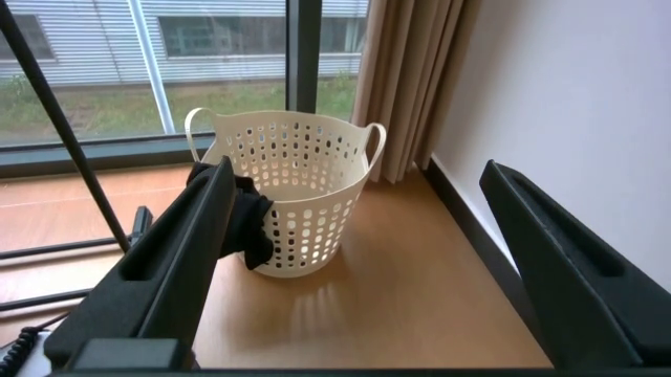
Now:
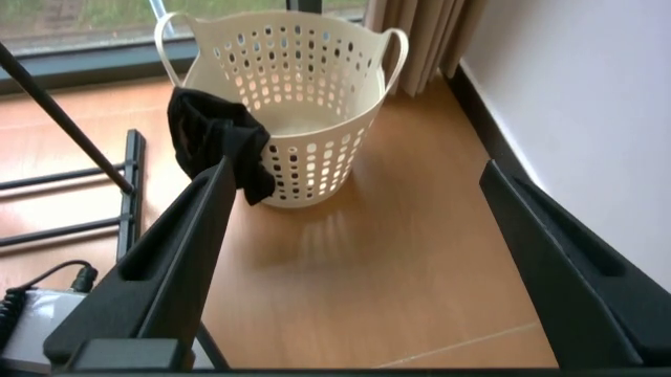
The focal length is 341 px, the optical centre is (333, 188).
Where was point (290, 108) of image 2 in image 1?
[287, 190]
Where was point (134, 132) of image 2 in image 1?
[144, 208]
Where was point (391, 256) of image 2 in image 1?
[379, 324]
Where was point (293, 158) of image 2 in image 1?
[290, 223]
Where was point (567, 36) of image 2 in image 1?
[512, 132]
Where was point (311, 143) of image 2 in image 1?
[308, 210]
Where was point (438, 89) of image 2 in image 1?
[415, 180]
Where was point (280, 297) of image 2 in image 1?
[271, 366]
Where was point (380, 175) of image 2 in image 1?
[366, 250]
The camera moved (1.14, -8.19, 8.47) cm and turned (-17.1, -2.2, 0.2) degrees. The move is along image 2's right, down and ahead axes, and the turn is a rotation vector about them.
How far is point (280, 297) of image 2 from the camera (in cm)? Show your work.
In image 1: (271, 366)
Lens distortion: small
Corrected for the turn = (271, 366) rotated by (17.1, 2.2, -0.2) degrees = (290, 251)
Shift in y = 251 - 297 = -46 px
Pixels from centre = 251 - 188 = 63 px
Depth = (focal length * move down - pixels from centre * move ahead) / shift = (341 * (-8.19) - 63 * 8.47) / (-46) = (-2792.79 - 533.61) / (-46) = -3326.4 / (-46) = 72.3 cm
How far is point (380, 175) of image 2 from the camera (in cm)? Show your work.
In image 1: (366, 250)
Lens distortion: small
Corrected for the turn = (366, 250) rotated by (17.1, 2.2, -0.2) degrees = (379, 147)
Shift in y = 147 - 175 = -28 px
Pixels from centre = 147 - 188 = -41 px
Depth = (focal length * move down - pixels from centre * move ahead) / shift = (341 * (-8.19) - (-41) * 8.47) / (-28) = (-2792.79 - (-347.27)) / (-28) = -2445.52 / (-28) = 87.3 cm
